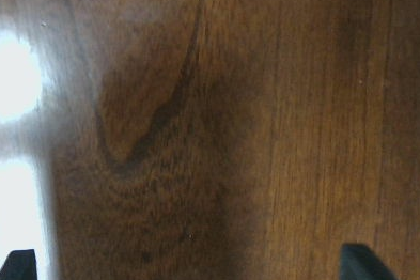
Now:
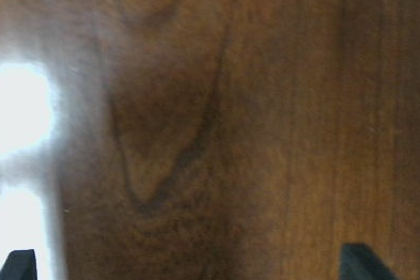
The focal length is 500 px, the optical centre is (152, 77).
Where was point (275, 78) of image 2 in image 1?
[258, 29]
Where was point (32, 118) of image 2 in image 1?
[1, 75]
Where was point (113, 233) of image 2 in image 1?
[91, 195]
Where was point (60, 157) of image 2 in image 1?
[32, 117]
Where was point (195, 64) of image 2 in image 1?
[172, 15]
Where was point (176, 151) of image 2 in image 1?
[155, 108]
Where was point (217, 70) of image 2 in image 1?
[196, 21]
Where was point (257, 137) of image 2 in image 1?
[239, 92]
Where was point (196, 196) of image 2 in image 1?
[176, 155]
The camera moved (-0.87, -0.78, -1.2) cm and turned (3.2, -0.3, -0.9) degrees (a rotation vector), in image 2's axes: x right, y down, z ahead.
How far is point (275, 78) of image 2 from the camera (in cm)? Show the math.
Same point in image 1: (258, 29)
Lens distortion: small
Without the rotation = (258, 29) rotated by (-3.2, 0.3, 0.9) degrees = (261, 59)
Parallax in y = 59 - 78 = -19 px
Pixels from centre = 59 - 77 = -18 px
Depth = (focal length * move down - pixels from centre * move ahead) / parallax = (500 * (-0.78) - (-18) * (-1.2)) / (-19) = (-390 - 21.6) / (-19) = -411.6 / (-19) = 21.7 cm
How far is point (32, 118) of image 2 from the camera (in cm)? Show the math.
Same point in image 1: (1, 75)
Lens distortion: small
Without the rotation = (1, 75) rotated by (-3.2, 0.3, 0.9) degrees = (4, 101)
Parallax in x = 4 - 32 = -28 px
Pixels from centre = 4 - 152 = -148 px
Depth = (focal length * move right - pixels from centre * move ahead) / parallax = (500 * (-0.87) - (-148) * (-1.2)) / (-28) = (-435 - 177.6) / (-28) = -612.6 / (-28) = 21.9 cm
